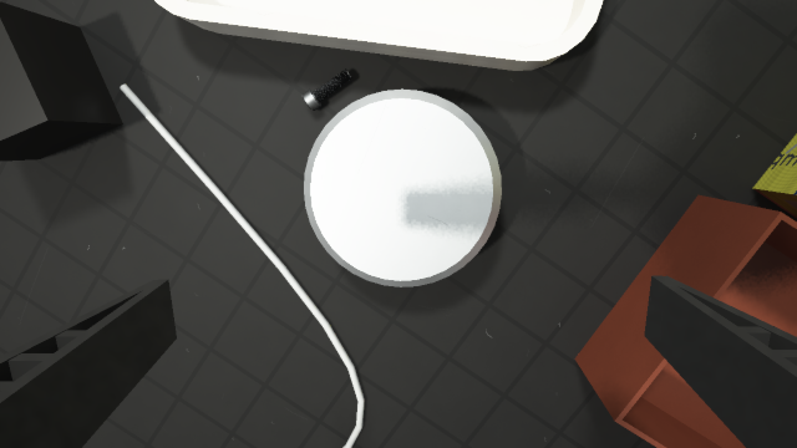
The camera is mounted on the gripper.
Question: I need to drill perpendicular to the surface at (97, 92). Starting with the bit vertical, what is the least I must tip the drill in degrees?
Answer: 90°

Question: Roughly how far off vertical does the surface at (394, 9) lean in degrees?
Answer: 90°

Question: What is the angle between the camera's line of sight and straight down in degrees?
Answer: 10°

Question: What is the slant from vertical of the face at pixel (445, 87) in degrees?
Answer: 90°

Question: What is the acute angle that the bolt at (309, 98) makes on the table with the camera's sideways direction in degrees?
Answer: 34°

